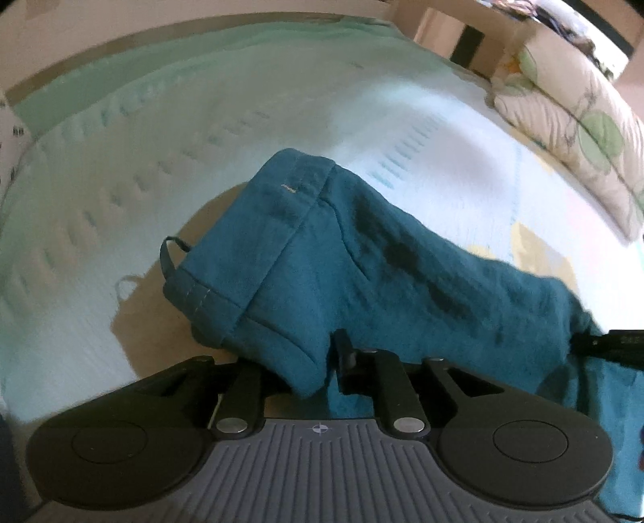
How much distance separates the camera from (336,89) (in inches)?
14.63

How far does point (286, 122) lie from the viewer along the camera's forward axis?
28.9 cm

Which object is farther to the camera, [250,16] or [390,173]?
[250,16]

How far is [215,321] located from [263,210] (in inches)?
2.43

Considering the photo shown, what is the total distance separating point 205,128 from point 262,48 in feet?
0.948

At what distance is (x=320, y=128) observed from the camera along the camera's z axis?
0.297 meters

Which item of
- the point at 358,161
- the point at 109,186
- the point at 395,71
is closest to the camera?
the point at 109,186

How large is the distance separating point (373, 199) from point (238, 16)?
19.40 inches

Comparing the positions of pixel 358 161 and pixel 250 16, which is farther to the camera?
pixel 250 16

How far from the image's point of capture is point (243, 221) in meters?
0.141

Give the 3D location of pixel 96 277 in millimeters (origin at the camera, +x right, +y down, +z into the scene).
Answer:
(-138, 7, 154)

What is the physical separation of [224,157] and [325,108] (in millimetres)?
159

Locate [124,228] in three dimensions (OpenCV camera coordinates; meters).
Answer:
(-0.132, -0.026, 0.178)

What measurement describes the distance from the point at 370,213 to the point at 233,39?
1.551 feet

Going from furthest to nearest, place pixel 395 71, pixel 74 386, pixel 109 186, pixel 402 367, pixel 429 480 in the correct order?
pixel 395 71, pixel 109 186, pixel 74 386, pixel 402 367, pixel 429 480

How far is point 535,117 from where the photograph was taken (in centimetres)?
50.8

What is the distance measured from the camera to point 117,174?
20.2 centimetres

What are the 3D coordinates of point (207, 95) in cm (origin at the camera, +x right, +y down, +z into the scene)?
(-12.5, -19.7, 29.4)

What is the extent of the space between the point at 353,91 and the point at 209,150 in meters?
0.256

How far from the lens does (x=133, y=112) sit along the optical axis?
0.252 m

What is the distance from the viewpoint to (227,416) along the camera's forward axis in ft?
0.206

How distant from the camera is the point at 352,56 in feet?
1.627
